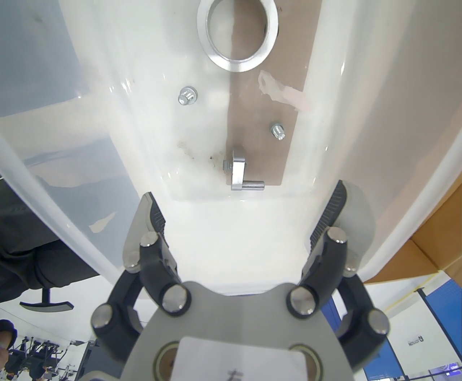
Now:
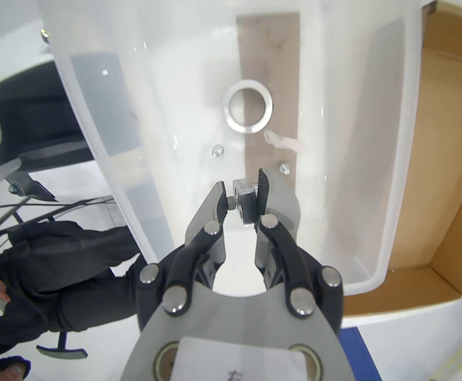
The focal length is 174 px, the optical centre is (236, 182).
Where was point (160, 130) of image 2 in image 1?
[101, 57]
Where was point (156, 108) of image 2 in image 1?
[93, 19]
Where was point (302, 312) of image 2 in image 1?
on the gripper
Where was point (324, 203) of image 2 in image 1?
[318, 177]
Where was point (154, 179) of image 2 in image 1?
[102, 133]
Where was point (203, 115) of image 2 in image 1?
[167, 37]
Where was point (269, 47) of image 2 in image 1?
out of view
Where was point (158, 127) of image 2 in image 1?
[98, 53]
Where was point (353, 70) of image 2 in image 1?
out of view
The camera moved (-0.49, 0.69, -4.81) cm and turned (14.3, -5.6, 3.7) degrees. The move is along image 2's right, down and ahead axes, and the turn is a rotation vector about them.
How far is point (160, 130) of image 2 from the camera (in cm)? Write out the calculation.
Match in image 1: (101, 57)
Lens distortion: too large to triangulate
Depth ≈ 18.9 cm
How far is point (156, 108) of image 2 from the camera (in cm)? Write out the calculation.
Match in image 1: (93, 19)
Lens distortion: too large to triangulate
Depth ≈ 18.0 cm
